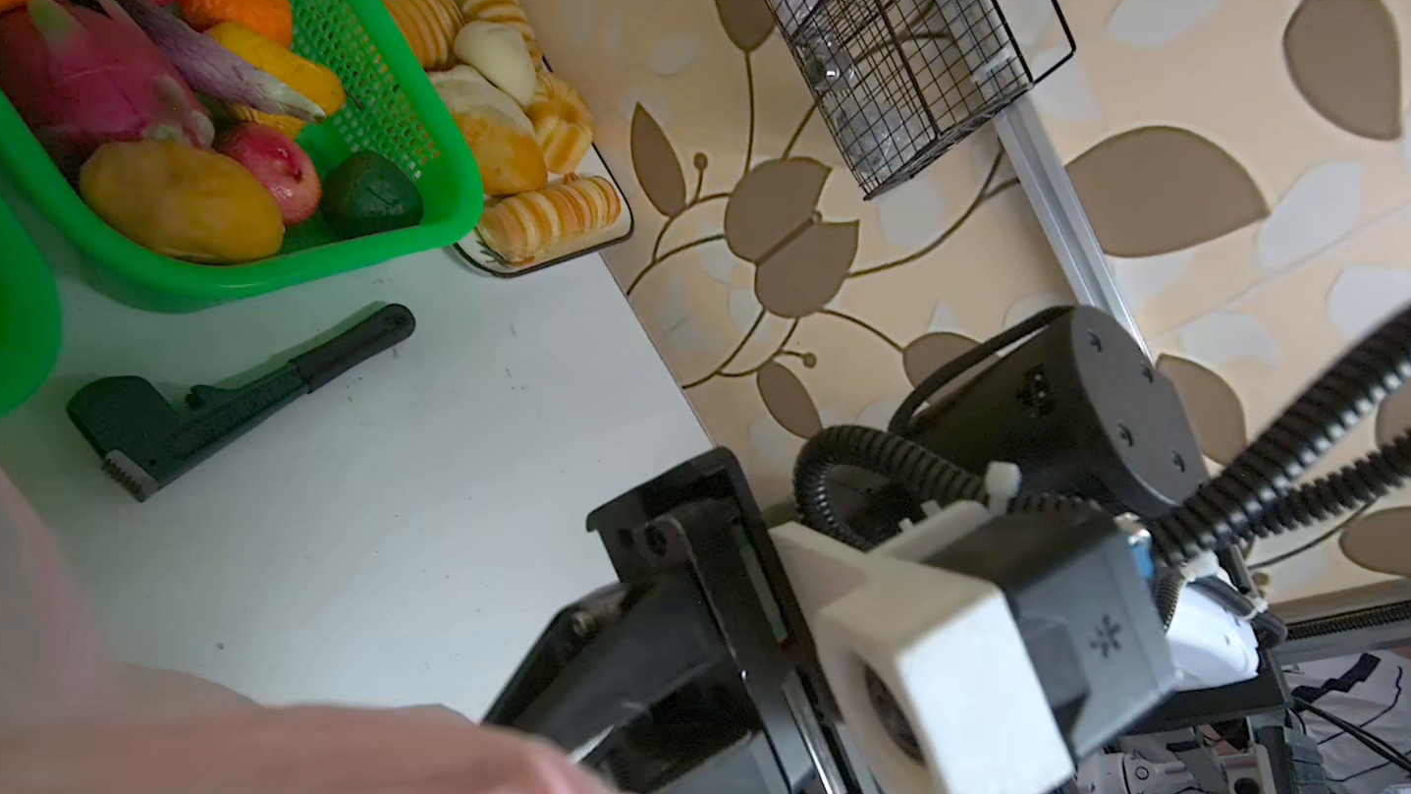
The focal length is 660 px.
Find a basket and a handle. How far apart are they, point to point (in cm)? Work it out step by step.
Basket: pixel (393, 117), depth ≈ 50.6 cm
Handle: pixel (386, 326), depth ≈ 50.6 cm
Gap across the image ≈ 15.1 cm
Depth gap = 50.6 - 50.6 = 0.0 cm
Total distance = sqrt(gap across the image^2 + depth gap^2) = sqrt(15.1^2 + 0.0^2) = 15.1 cm
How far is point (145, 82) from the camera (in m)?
0.357
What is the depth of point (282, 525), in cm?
42.3
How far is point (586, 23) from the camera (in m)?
0.707
